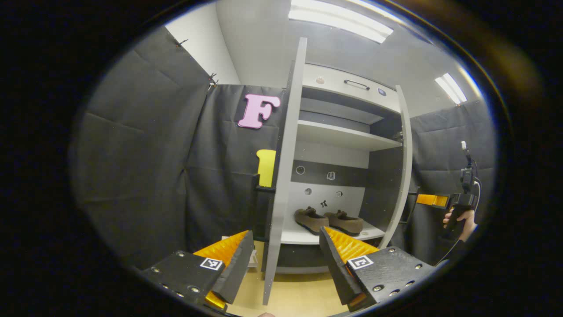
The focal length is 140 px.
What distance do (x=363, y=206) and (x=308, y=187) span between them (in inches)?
13.95

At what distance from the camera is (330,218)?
557 mm

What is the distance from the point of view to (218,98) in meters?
1.022

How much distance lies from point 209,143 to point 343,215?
39.58 inches

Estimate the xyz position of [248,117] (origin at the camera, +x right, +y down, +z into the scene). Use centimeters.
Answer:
(-26.8, -38.1, 104.3)

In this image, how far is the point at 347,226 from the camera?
46.7 cm

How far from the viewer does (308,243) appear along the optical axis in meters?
0.391

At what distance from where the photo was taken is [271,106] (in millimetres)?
1082

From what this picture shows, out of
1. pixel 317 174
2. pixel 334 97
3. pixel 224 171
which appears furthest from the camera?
pixel 224 171

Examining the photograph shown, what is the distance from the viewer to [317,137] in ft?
1.830

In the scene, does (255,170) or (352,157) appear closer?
(352,157)

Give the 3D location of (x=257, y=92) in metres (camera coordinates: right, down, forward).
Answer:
(-0.219, -0.666, 1.090)

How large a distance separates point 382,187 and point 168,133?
1258 millimetres

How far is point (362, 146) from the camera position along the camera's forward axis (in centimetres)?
58.8

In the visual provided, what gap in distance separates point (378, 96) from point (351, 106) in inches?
5.83

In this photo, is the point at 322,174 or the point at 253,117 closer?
the point at 322,174

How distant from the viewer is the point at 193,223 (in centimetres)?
82.4

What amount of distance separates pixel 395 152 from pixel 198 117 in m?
1.345

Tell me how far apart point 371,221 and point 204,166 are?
1.128 m

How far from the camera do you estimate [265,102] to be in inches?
42.69

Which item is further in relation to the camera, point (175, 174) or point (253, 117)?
point (253, 117)

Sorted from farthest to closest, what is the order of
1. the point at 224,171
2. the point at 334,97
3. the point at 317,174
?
1. the point at 224,171
2. the point at 317,174
3. the point at 334,97

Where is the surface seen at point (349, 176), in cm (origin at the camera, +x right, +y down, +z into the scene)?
(35.9, 10.3, 68.4)
